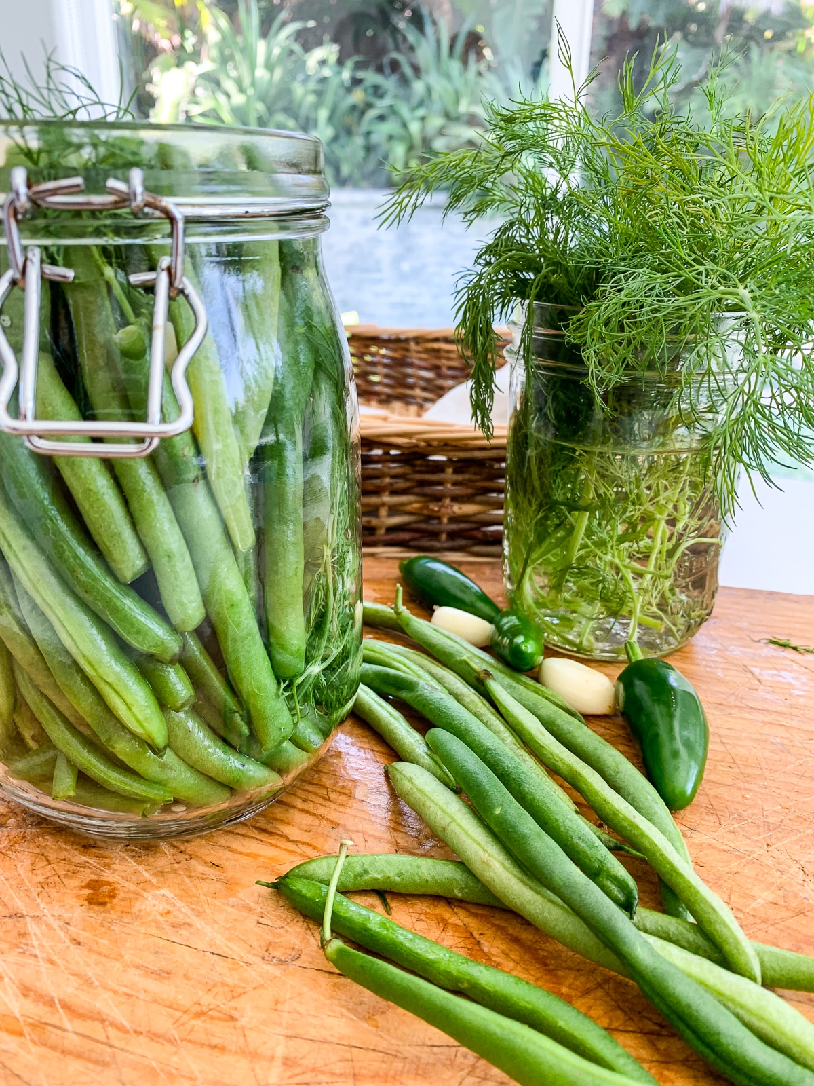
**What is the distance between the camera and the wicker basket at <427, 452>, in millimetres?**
approximately 528 mm

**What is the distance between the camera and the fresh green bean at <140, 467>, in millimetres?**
approximately 315 mm

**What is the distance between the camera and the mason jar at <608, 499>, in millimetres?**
approximately 428 mm

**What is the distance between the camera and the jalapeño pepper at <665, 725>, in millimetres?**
approximately 392 mm

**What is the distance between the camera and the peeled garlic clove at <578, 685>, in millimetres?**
approximately 426 mm

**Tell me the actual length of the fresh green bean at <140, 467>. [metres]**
approximately 0.098 m

